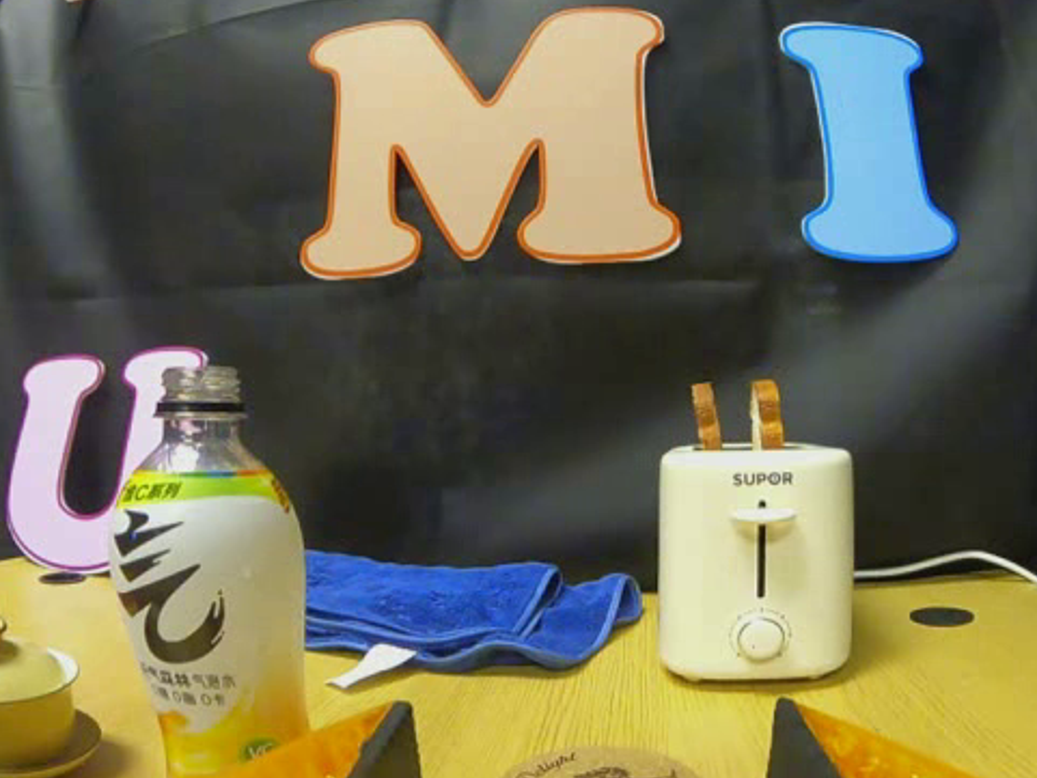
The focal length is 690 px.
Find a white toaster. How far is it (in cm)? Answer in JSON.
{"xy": [757, 526], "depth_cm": 39.9}
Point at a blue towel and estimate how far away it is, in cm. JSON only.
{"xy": [499, 613], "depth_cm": 54.5}
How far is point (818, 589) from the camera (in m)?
0.391
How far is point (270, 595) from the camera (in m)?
0.181
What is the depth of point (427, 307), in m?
0.667
